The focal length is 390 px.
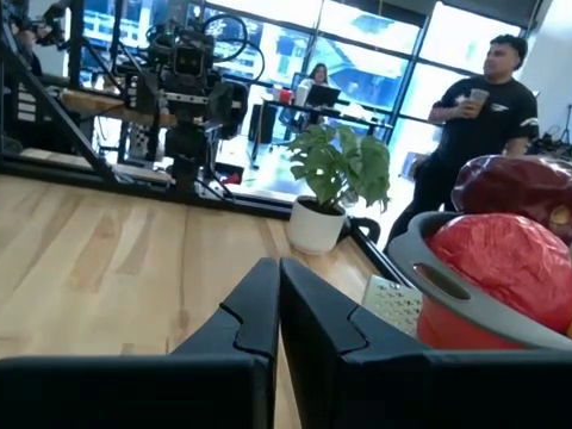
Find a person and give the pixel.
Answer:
(484,107)

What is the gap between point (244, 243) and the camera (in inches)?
26.66

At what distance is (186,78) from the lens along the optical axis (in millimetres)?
573

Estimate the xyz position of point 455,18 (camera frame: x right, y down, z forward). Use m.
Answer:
(1.954, -2.269, 4.647)

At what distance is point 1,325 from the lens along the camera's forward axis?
14.09 inches

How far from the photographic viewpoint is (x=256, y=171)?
3622 mm

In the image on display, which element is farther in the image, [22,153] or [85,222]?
[22,153]

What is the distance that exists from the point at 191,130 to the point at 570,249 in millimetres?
591

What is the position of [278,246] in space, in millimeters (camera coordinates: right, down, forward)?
(-15, 57, 703)

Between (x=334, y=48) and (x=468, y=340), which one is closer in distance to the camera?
(x=468, y=340)

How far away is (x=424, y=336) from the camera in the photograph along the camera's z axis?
10.31 inches

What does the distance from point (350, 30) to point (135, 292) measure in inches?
180.85

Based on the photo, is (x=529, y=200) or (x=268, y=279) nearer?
(x=268, y=279)

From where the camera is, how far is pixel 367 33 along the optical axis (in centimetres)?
447.8

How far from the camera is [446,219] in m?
0.314

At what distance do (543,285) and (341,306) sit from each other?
0.579 ft

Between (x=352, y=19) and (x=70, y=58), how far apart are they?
351.9 centimetres

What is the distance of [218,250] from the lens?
0.627m
